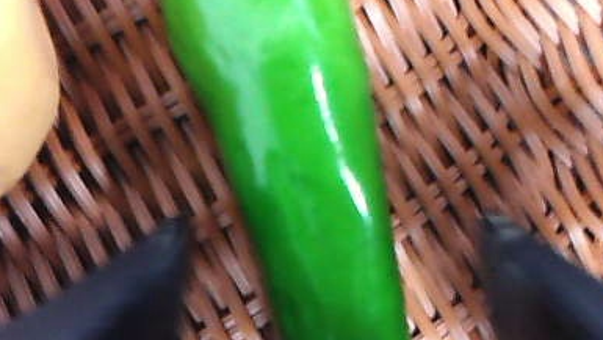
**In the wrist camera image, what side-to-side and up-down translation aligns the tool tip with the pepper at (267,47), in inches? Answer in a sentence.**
To line the gripper up with the pepper at (267,47), it should move 0.5in left and 1.4in up.

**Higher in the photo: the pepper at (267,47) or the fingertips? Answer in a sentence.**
The pepper at (267,47) is higher in the photo.

